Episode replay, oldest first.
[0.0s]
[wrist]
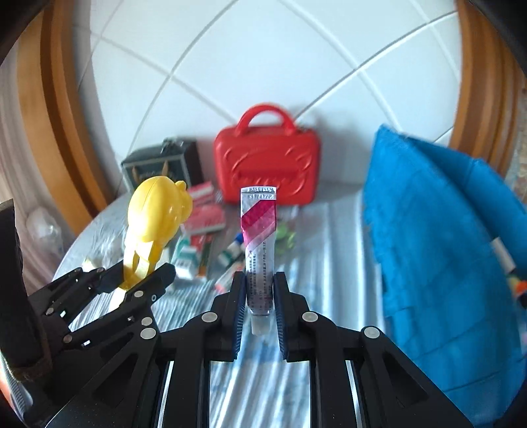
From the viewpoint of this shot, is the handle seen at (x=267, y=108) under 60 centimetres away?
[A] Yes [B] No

A

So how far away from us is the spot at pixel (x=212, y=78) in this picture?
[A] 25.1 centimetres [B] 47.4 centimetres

B

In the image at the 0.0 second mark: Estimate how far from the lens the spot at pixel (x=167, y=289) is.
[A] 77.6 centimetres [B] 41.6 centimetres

B

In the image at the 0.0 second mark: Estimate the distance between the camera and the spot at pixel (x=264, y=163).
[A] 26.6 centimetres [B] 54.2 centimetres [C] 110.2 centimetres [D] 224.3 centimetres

B

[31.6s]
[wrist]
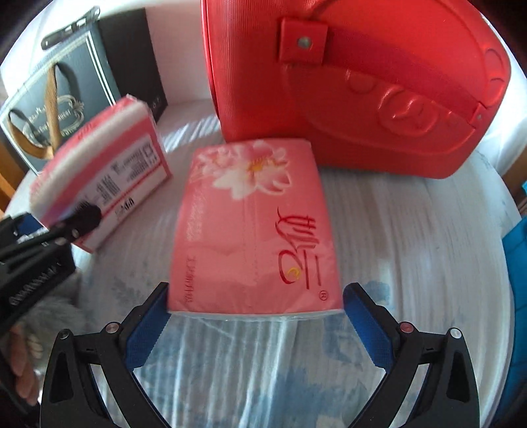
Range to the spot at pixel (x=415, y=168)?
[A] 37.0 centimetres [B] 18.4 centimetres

B

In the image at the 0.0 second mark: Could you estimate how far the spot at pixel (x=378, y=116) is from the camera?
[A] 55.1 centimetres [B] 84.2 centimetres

A

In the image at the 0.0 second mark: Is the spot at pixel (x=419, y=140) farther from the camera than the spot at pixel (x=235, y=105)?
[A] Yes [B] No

B

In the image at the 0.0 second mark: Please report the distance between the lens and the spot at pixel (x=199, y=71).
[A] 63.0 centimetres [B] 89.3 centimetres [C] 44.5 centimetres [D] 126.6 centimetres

C

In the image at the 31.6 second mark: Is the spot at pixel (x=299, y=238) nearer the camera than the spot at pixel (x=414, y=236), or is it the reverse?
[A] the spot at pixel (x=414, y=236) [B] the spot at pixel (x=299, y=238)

B

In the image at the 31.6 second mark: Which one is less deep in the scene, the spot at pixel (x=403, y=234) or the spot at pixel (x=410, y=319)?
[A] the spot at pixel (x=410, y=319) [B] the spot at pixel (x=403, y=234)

A

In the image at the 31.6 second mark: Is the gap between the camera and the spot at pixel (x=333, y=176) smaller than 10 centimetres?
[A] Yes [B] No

B

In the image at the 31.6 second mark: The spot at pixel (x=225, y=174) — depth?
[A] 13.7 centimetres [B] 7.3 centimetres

A

